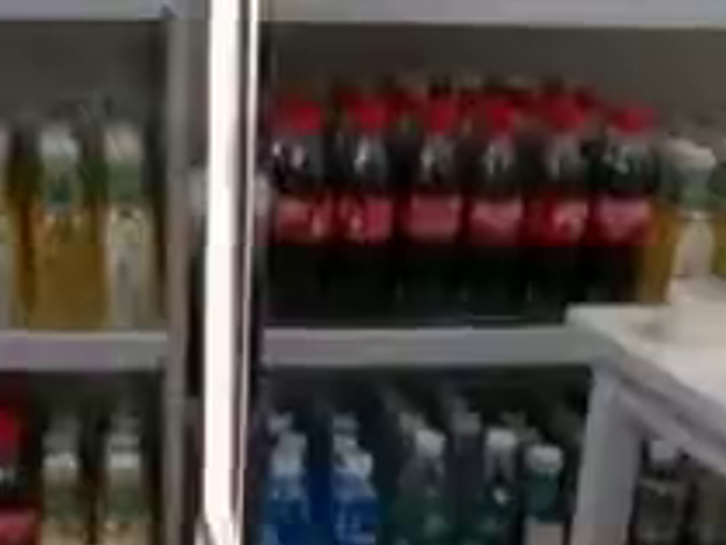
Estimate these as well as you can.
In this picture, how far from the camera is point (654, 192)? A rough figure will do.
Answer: approx. 1.3 m
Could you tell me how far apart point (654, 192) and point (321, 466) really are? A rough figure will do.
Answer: approx. 0.5 m
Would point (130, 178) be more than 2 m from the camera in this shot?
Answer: no
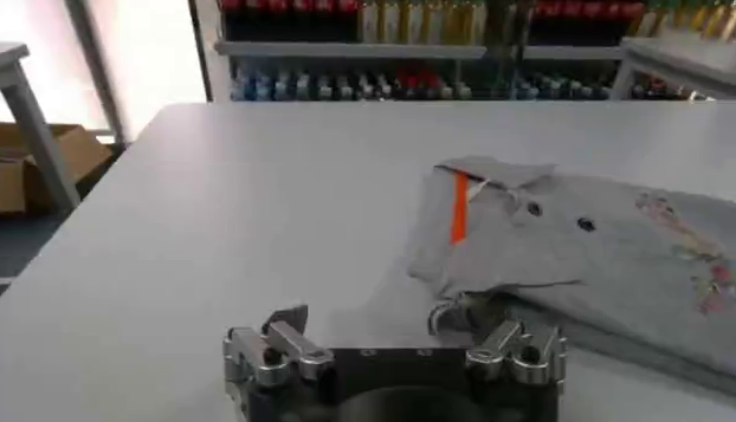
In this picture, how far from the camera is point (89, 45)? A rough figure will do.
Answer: approx. 1.7 m
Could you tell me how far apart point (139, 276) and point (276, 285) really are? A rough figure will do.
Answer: approx. 0.1 m
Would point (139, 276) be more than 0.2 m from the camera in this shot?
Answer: yes
